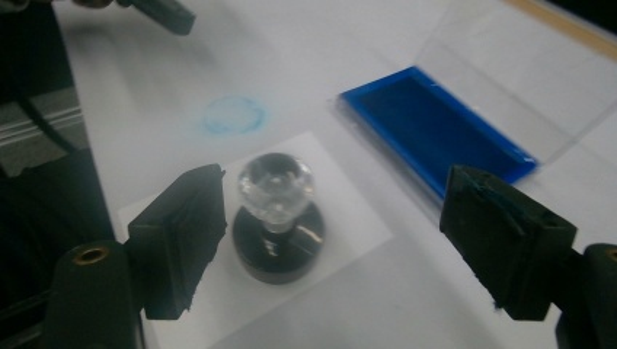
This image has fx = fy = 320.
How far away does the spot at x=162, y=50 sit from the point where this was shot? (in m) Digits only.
0.304
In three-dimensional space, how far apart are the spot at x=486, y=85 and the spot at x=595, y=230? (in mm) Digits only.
155
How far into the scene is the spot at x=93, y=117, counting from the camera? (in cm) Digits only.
25.0
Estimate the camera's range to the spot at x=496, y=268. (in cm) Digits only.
7.6
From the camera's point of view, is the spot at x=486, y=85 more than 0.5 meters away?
No
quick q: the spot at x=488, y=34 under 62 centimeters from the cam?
Yes
